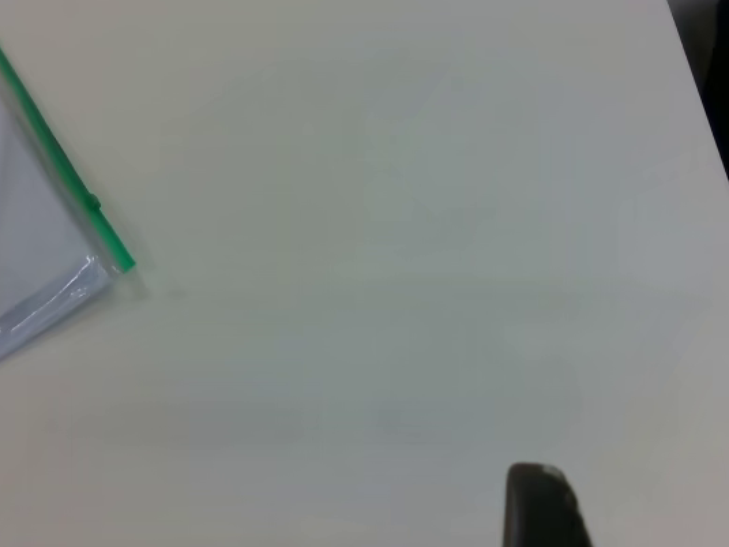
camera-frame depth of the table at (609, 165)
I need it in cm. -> 59.8 cm
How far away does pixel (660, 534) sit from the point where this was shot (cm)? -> 45.9 cm
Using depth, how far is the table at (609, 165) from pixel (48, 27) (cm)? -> 45.2 cm
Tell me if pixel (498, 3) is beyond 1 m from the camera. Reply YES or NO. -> NO
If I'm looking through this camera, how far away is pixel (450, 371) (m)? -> 0.511 m
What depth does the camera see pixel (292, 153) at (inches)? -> 23.8 in
